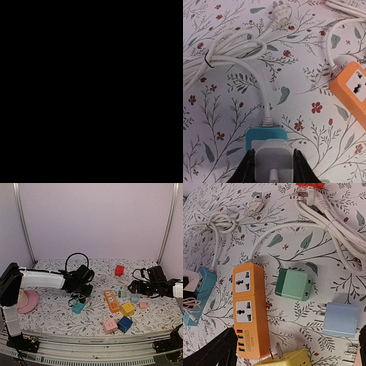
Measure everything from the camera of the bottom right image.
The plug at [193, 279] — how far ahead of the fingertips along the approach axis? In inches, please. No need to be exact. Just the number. 6
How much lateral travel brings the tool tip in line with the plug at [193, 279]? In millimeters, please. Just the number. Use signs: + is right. -213
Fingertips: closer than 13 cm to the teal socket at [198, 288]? nope
